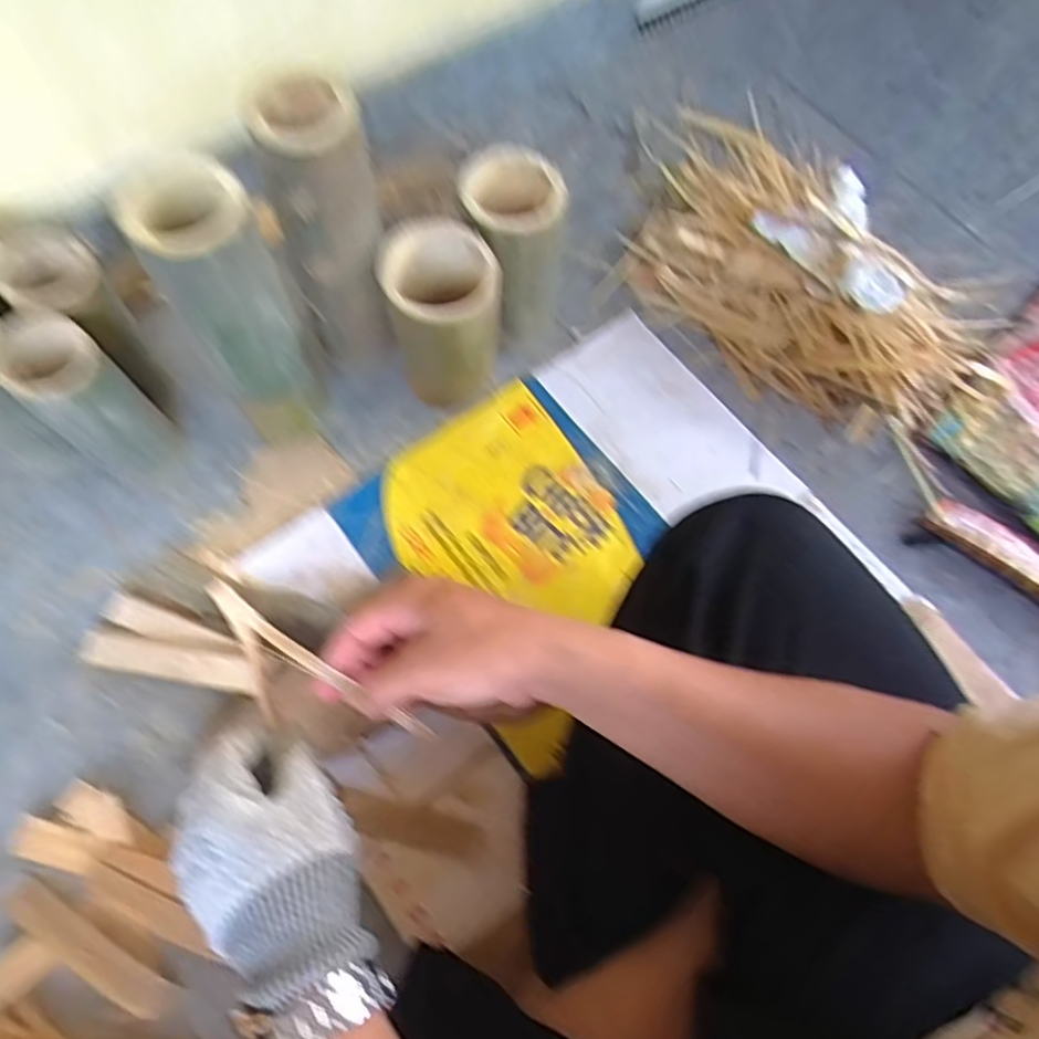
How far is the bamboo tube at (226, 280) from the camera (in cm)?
58.4
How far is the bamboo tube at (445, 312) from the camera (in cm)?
65.7
